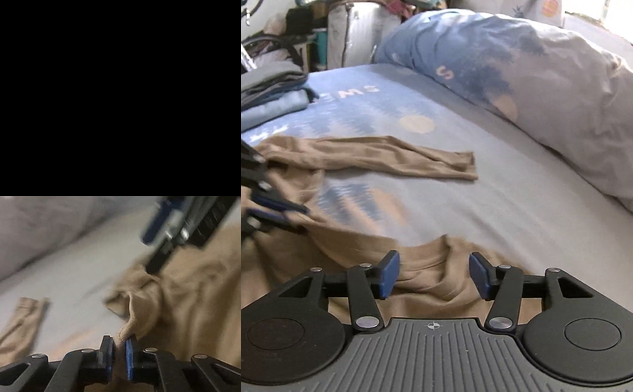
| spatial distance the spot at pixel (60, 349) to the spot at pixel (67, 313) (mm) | 73 |
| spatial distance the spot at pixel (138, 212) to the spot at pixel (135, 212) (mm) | 15 |
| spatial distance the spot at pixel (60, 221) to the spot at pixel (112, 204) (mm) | 234 |
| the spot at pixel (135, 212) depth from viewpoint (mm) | 722 |
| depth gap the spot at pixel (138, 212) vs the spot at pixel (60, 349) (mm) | 462 |
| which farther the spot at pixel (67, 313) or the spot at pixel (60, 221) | spot at pixel (60, 221) |
